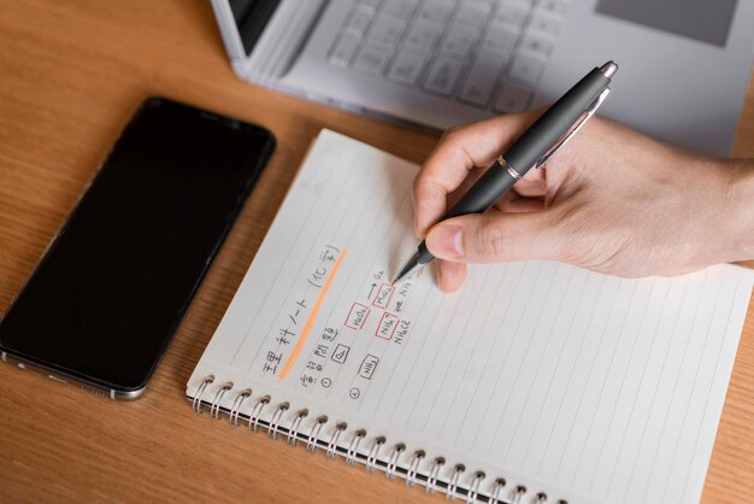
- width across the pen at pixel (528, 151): 0.014 m
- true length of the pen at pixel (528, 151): 0.122 m
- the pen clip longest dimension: 0.042 m
